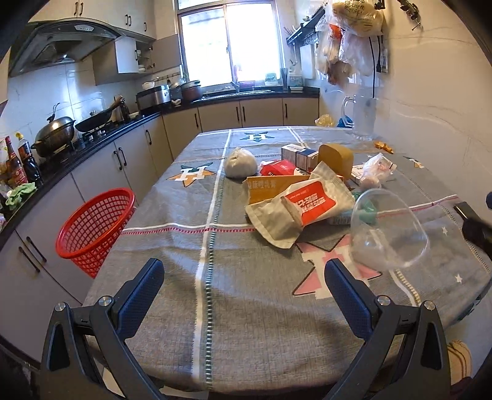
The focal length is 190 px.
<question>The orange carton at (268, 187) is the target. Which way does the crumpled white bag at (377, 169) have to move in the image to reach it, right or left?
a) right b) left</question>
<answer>b</answer>
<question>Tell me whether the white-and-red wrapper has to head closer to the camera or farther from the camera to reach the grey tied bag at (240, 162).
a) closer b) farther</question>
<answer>b</answer>
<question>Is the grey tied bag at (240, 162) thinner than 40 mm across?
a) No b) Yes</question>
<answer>a</answer>
